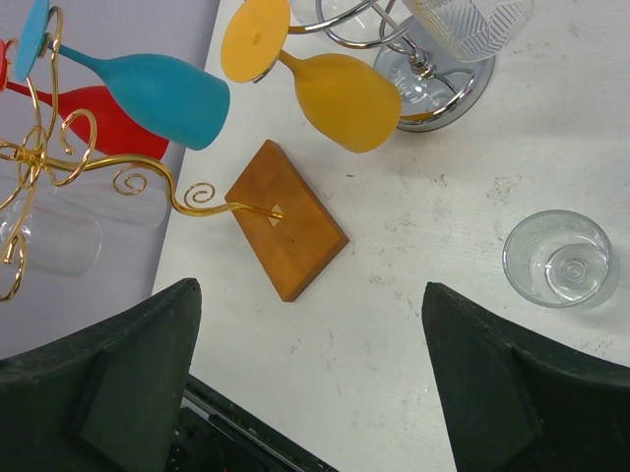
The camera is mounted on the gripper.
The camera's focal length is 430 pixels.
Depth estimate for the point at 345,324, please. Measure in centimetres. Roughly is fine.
52 cm
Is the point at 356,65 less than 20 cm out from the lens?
no
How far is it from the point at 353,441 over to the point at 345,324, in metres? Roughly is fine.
0.13 m
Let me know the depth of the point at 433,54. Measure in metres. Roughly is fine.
0.48 m
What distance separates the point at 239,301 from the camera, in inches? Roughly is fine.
25 in
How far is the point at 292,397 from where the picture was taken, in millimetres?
553 mm
